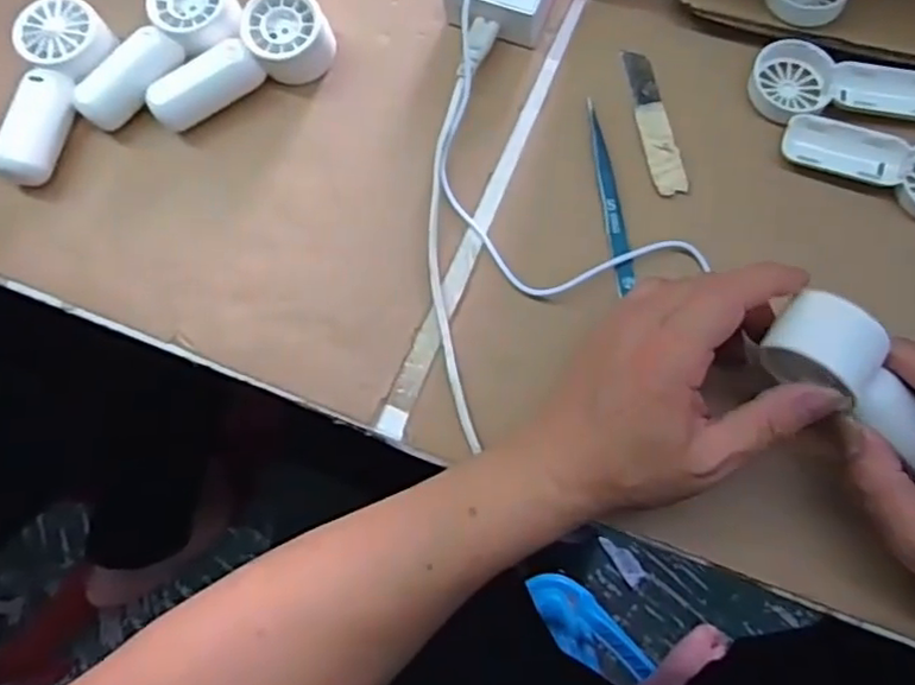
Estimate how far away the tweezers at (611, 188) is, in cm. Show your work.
Edge pixels: (588, 100), (628, 293)
Actual size across the line of sight ≈ 11.4 cm
Size in pixels = √((628 − 588)² + (293 − 100)²) = 197 px
Focal length ≈ 740 px
Distance from the camera = focal length × actual size ÷ size in pixels = 740 × 11.4 ÷ 197 = 42.8 cm
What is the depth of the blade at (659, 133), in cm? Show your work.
Edge pixels: (633, 51), (673, 196)
Actual size across the line of sight ≈ 9.0 cm
Size in pixels = √((673 − 633)² + (196 − 51)²) = 150 px
Distance from the camera = focal length × actual size ÷ size in pixels = 740 × 9.0 ÷ 150 = 44.4 cm
